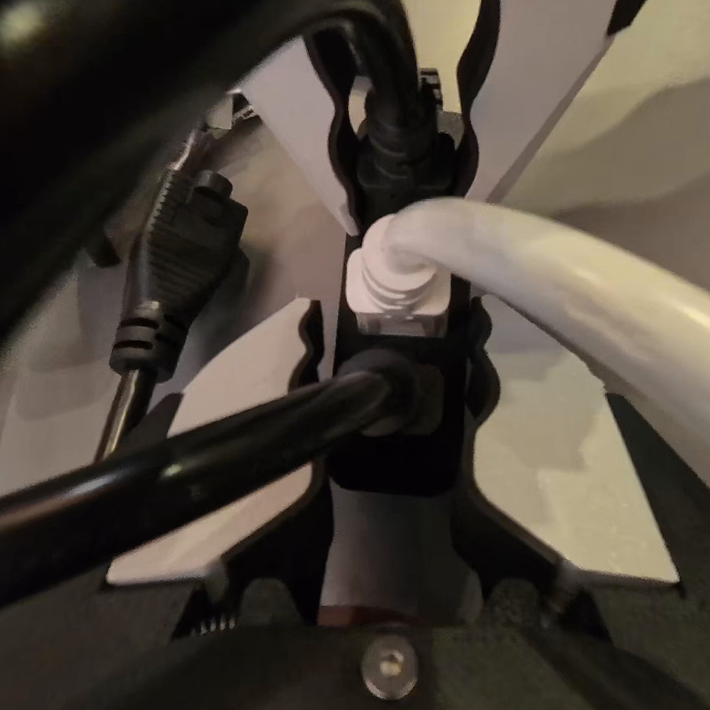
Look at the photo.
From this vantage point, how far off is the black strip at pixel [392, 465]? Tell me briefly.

12cm or so.

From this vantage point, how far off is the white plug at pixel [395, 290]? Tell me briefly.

9cm or so.

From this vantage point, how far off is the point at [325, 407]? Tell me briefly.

6cm or so.

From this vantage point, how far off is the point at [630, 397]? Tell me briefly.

14cm or so.

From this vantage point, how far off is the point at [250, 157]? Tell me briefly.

18cm or so.

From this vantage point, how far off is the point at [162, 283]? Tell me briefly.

14cm or so.

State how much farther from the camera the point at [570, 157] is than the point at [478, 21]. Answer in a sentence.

The point at [570, 157] is 8cm farther back.

